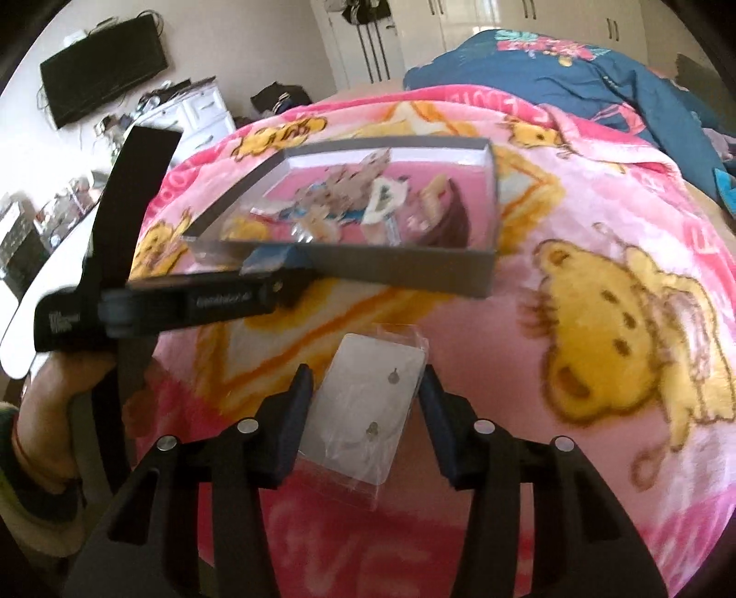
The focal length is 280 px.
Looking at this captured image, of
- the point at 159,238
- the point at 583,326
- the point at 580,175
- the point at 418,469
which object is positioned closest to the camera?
the point at 418,469

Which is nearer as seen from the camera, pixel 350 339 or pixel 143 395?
pixel 350 339

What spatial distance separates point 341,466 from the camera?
0.094 m

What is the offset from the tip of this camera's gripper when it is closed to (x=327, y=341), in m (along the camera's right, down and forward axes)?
(-0.026, -0.011, 0.049)

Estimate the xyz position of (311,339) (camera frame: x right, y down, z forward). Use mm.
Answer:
(-35, 24, 181)

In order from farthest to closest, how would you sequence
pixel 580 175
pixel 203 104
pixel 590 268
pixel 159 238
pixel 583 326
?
1. pixel 203 104
2. pixel 159 238
3. pixel 580 175
4. pixel 590 268
5. pixel 583 326

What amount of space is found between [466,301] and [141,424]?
26.2cm

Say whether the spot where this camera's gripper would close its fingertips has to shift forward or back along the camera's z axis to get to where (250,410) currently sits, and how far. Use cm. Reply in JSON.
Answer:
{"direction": "forward", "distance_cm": 2.5}

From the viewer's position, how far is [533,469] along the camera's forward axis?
0.060 meters

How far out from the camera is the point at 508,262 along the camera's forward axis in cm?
19.8

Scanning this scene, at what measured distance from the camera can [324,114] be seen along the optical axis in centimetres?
56.4

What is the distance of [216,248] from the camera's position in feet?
0.794

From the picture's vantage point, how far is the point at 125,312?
80 mm

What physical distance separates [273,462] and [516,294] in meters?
0.177

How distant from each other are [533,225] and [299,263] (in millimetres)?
205

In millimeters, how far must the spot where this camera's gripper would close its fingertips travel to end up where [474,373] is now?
60

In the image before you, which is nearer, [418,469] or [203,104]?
[418,469]

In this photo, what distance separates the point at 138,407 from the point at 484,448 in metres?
0.244

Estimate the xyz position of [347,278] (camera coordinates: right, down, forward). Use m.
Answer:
(-0.013, -0.018, 0.210)

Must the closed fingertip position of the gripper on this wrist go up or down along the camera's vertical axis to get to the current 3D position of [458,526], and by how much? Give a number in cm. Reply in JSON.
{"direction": "down", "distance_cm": 6.4}

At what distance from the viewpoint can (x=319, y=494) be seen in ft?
0.383

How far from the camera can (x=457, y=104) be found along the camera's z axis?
1.395 feet

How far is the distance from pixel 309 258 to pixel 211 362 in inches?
4.25

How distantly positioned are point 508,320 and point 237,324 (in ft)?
0.640

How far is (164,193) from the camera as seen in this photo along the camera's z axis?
461mm

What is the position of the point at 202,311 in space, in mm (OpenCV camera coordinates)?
(-71, 4, 109)

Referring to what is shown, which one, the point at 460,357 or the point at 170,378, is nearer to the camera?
the point at 460,357
